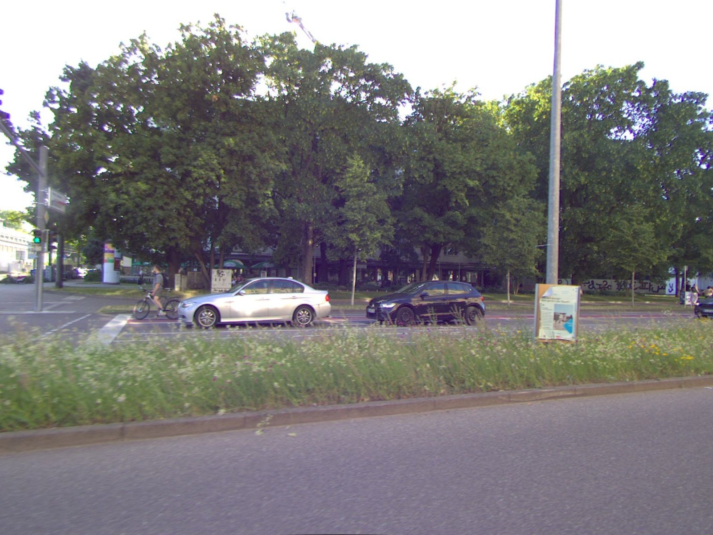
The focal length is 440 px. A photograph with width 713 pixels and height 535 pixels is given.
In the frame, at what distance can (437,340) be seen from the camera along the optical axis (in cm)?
640

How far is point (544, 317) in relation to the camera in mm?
7227

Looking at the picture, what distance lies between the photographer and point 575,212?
3268 centimetres

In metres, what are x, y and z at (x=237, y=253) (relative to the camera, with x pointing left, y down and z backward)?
(16.52, -1.86, -60.23)

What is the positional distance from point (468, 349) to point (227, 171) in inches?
735

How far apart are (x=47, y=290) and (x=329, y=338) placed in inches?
963

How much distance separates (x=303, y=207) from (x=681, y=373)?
19.0m

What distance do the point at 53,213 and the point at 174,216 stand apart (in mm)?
5663

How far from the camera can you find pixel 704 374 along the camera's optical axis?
6469mm

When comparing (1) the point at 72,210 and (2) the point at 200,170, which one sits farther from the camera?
(1) the point at 72,210

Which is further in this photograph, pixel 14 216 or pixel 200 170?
pixel 14 216

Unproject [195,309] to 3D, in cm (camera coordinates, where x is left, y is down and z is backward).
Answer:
(441, 109, -1178)

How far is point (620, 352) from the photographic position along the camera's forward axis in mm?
6655

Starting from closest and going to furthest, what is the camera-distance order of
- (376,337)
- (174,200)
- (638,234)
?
1. (376,337)
2. (174,200)
3. (638,234)

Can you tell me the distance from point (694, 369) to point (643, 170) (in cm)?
3122

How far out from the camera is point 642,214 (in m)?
35.1

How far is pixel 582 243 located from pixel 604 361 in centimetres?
3152

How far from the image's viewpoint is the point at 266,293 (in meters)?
12.5

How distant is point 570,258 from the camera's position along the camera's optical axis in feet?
118

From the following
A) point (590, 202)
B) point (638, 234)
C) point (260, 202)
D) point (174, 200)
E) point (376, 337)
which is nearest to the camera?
point (376, 337)

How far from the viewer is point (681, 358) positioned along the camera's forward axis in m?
6.62

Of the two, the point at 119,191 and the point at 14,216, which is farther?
the point at 14,216

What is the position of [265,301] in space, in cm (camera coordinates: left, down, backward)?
(262, 94, -1247)
